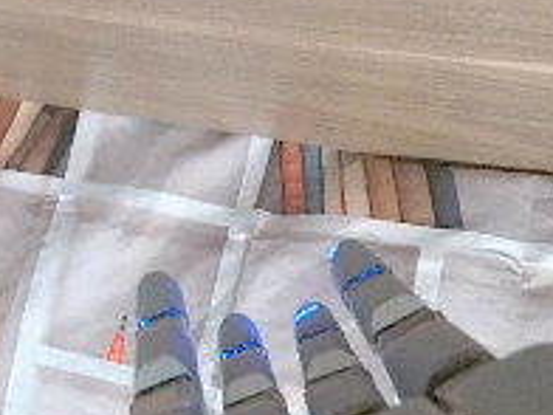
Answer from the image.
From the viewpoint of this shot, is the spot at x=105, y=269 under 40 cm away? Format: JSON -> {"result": false}
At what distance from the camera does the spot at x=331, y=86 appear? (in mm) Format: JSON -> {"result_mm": 460}
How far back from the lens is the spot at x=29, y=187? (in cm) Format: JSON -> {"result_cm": 61.2}
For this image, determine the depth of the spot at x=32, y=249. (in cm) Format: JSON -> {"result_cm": 59.3}
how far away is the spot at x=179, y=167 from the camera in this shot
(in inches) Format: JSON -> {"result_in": 23.3}
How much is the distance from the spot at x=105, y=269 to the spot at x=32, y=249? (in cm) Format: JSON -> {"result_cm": 8.0}
